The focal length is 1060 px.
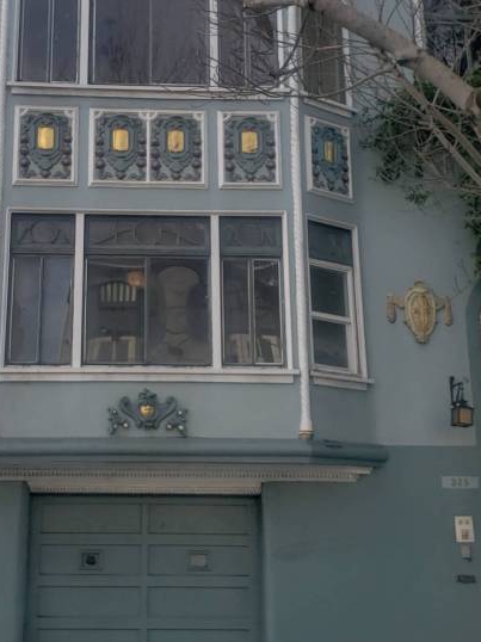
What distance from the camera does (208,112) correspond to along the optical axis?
37.8 feet

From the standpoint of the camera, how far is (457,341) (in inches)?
473

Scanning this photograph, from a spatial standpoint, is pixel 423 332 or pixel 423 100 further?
pixel 423 332

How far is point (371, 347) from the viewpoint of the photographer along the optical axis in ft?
38.4

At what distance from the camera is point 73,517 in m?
11.0

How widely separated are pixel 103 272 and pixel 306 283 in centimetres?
213

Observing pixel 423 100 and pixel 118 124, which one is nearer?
pixel 423 100

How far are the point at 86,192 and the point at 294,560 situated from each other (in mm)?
4386

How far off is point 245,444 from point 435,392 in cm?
250

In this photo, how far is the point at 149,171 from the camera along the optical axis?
11.3 meters

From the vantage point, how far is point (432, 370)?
38.9 ft

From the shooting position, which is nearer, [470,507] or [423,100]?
[423,100]

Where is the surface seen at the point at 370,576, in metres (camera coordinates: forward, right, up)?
(11.14, 1.33, -2.63)

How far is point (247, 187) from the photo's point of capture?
11384mm

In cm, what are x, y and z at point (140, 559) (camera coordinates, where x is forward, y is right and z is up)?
(1102, -105, -247)

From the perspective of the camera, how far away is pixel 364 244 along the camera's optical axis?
12.0 m

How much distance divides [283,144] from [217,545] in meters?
4.35

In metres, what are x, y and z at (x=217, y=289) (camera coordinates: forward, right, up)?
(11.12, -0.24, 0.33)

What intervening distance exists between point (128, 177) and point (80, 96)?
1.05 meters

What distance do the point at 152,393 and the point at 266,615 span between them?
252 cm

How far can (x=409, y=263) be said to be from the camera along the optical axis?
12.1m
